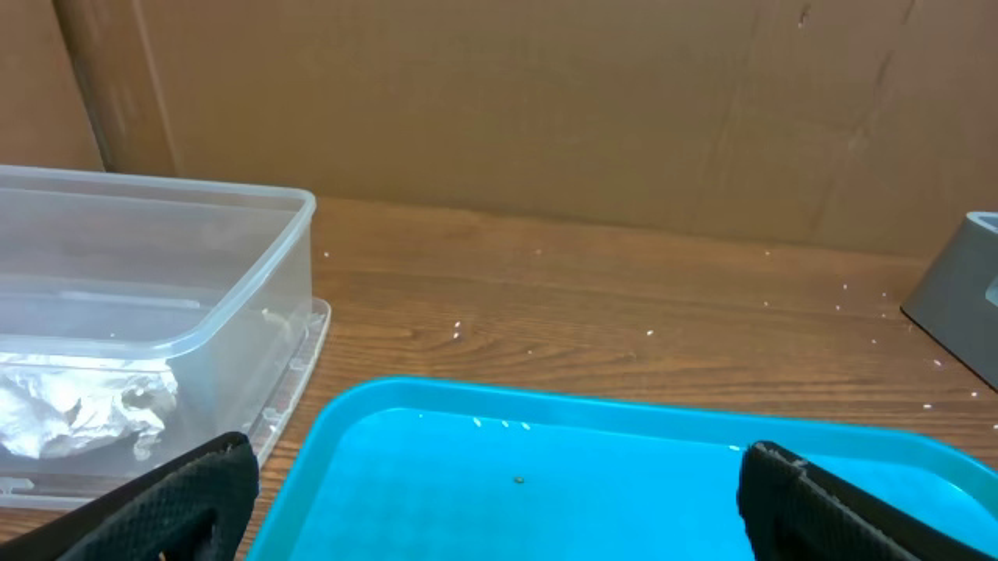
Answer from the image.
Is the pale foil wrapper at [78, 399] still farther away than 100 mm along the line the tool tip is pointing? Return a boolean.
True
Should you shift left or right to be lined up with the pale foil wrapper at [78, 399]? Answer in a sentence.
Horizontally, the pale foil wrapper at [78, 399] is offset from the gripper to the left.
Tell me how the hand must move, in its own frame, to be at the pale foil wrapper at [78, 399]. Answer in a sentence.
Go 209 mm to the left, 89 mm down and 126 mm forward.
